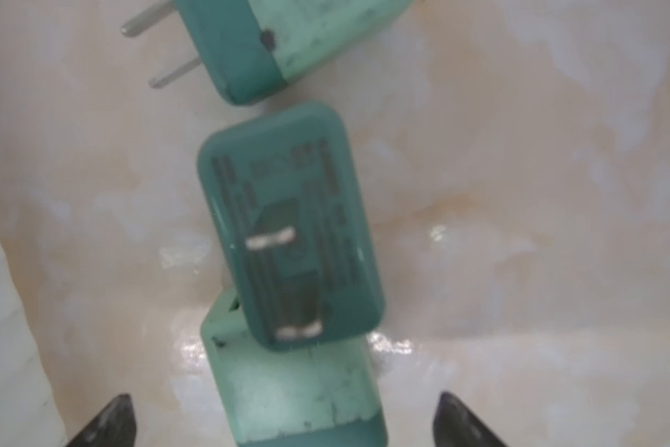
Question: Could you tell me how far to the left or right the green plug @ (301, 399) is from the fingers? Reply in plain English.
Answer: For the green plug @ (301, 399): 0.3 cm to the right.

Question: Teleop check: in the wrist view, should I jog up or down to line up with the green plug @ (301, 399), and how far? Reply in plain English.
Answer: Approximately 1.5 cm up.

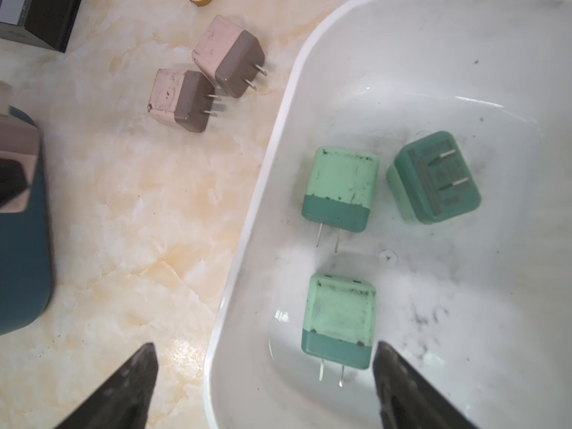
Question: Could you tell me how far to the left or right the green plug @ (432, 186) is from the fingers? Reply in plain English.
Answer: For the green plug @ (432, 186): 8.4 cm to the right.

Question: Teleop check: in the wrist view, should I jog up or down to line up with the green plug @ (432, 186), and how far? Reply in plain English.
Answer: Approximately 4.5 cm up.

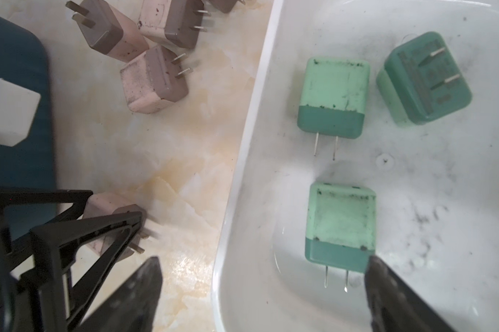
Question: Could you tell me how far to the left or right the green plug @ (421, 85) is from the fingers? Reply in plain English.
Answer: For the green plug @ (421, 85): 8.1 cm to the right.

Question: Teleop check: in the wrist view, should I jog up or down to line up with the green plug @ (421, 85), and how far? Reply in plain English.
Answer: Approximately 5.5 cm up.

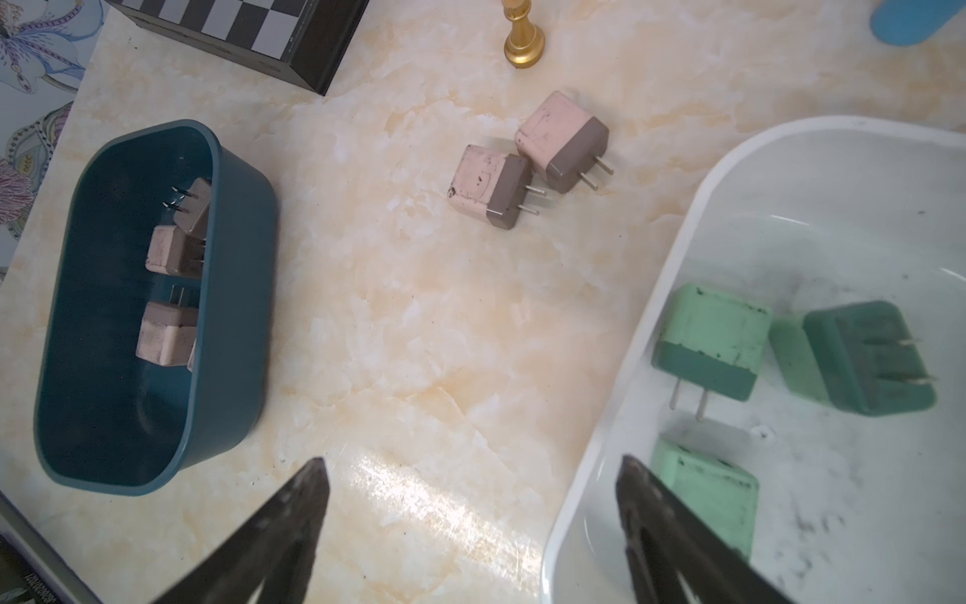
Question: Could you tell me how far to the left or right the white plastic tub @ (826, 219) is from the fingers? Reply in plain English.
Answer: For the white plastic tub @ (826, 219): 19.3 cm to the right.

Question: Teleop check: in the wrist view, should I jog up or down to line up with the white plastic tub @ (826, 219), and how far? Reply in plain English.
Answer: Approximately 4.0 cm up.

